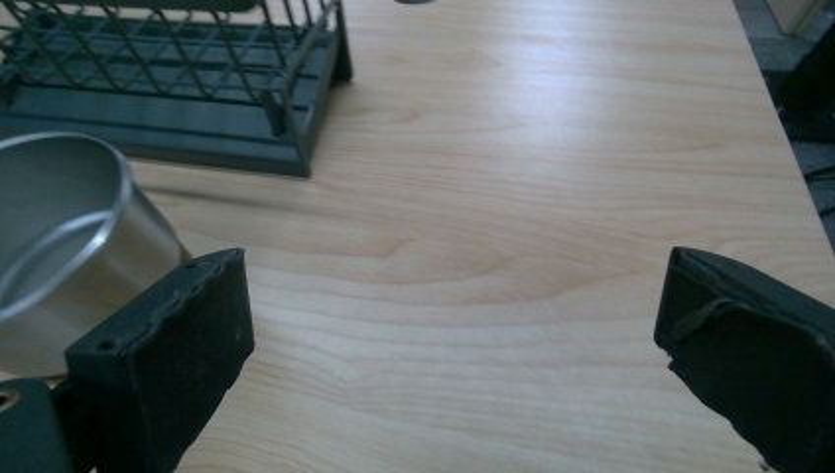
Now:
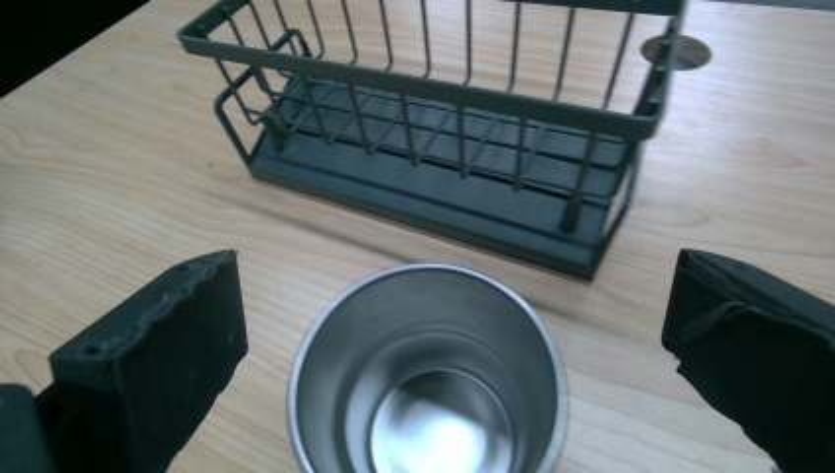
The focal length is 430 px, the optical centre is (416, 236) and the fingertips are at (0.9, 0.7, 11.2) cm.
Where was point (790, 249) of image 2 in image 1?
[477, 128]
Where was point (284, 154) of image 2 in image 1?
[14, 109]
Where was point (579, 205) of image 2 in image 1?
[285, 111]
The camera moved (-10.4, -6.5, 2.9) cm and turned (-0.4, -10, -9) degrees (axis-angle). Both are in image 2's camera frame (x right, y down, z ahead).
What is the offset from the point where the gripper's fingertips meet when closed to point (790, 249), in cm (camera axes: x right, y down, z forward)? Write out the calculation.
Match in image 1: (477, 128)
Lens distortion: small
With the camera's turn undone = (477, 128) rotated by (0.4, 10, 9) degrees = (574, 137)
Parallax in x = 574 - 790 = -216 px
Pixels from centre = 574 - 416 = 158 px
Depth = (focal length * move right - pixels from centre * move ahead) / parallax = (430 * (-10.4) - 158 * 2.9) / (-216) = (-4472 - 458.2) / (-216) = -4930.2 / (-216) = 22.8 cm
Right of the camera: about 20.1 cm
Down from the camera: about 0.7 cm
Offset = (right, down, depth) - fingertips = (20.1, 0.7, 22.8) - (0.9, 0.7, 11.2) = (19.2, 0.0, 11.6) cm
Between the fingers? no
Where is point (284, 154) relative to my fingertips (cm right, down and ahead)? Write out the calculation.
Match in image 1: (14, 109)
Lens distortion: small
With the camera's turn undone = (14, 109) rotated by (0.4, 10, 9) degrees = (156, 73)
Parallax in x = 156 - 284 = -128 px
Pixels from centre = 156 - 416 = -260 px
Depth = (focal length * move right - pixels from centre * move ahead) / parallax = (430 * (-10.4) - (-260) * 2.9) / (-128) = (-4472 - (-754)) / (-128) = -3718 / (-128) = 29.0 cm
Right of the camera = (x - centre x) * depth / focal length = (284 - 416) * 29.0 / 430 = -8.9 cm
Down from the camera = (y - centre y) * depth / focal length = (154 - 236) * 29.0 / 430 = -5.5 cm
Offset = (right, down, depth) - fingertips = (-8.9, -5.5, 29.0) - (0.9, 0.7, 11.2) = (-9.8, -6.2, 17.8) cm
Between the fingers? no
